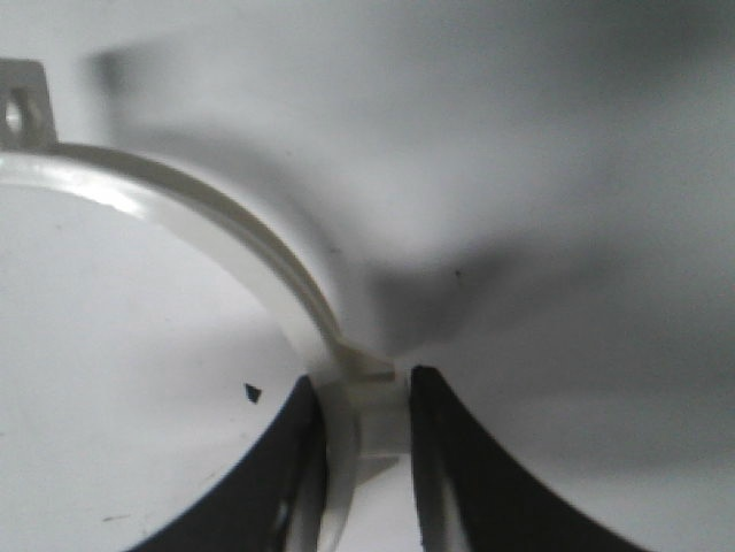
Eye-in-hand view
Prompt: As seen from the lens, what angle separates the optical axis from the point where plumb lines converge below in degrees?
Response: 17

